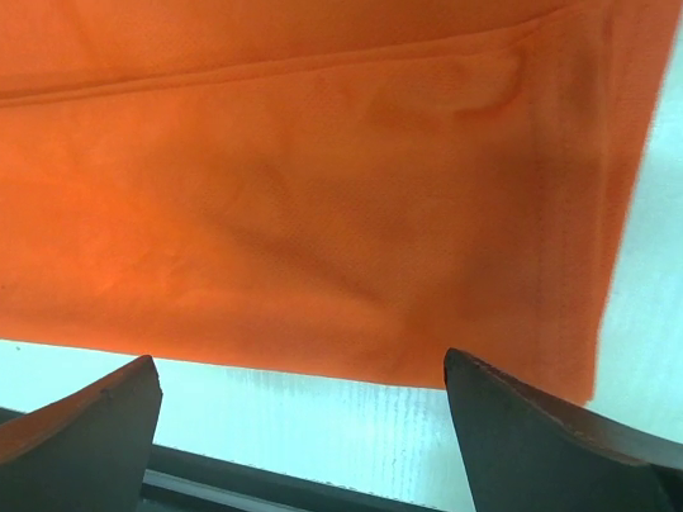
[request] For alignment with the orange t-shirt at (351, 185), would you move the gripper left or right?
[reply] right
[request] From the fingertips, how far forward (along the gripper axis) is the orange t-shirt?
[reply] 5.0 centimetres
